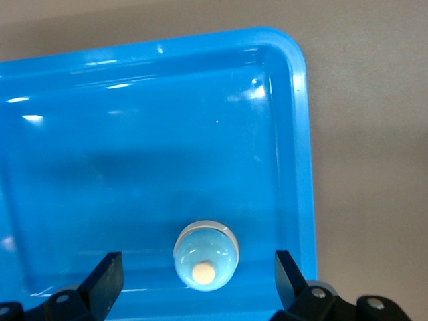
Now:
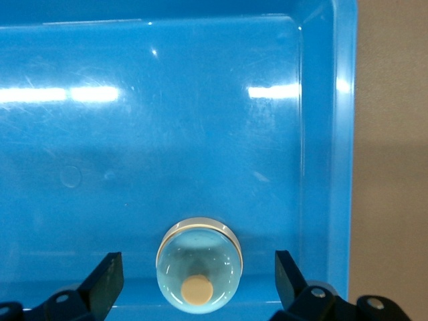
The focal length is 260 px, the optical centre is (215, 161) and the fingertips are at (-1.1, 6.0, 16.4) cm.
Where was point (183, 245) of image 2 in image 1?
[192, 241]
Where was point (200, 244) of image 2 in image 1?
[204, 241]
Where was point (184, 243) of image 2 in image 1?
[193, 240]
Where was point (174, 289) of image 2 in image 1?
[187, 274]
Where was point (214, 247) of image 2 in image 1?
[215, 243]
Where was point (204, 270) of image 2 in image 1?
[208, 259]
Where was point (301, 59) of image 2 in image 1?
[270, 83]
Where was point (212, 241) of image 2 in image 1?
[214, 238]
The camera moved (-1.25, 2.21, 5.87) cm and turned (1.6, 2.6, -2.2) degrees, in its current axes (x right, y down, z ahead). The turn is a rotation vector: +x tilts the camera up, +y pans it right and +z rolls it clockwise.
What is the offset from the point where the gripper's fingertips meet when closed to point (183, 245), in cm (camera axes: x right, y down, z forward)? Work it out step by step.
In image 1: (192, 241)
Lens distortion: small
Corrected for the turn = (192, 241) rotated by (-1.6, -2.6, 2.2) degrees = (177, 248)
Parallax in x = 177 − 183 = -6 px, too small to triangulate
Depth ≈ 17.5 cm
Right of the camera = (x − centre x) × depth / focal length = (183 − 215) × 17.5 / 260 = -2.2 cm
Down from the camera = (y − centre y) × depth / focal length = (245 − 161) × 17.5 / 260 = 5.7 cm
Offset = (right, down, depth) − fingertips = (-2.2, 5.7, 17.5) − (-1.1, 6.0, 16.4) = (-1.1, -0.3, 1.1) cm
Between the fingers? maybe
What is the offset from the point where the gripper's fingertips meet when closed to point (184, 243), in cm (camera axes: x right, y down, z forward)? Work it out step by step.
In image 1: (193, 240)
Lens distortion: small
Corrected for the turn = (193, 240) rotated by (-1.6, -2.6, 2.2) degrees = (178, 247)
Parallax in x = 178 − 184 = -6 px, too small to triangulate
Depth ≈ 17.5 cm
Right of the camera = (x − centre x) × depth / focal length = (184 − 215) × 17.5 / 260 = -2.1 cm
Down from the camera = (y − centre y) × depth / focal length = (243 − 161) × 17.5 / 260 = 5.5 cm
Offset = (right, down, depth) − fingertips = (-2.1, 5.5, 17.5) − (-1.1, 6.0, 16.4) = (-1.0, -0.5, 1.1) cm
Between the fingers? maybe
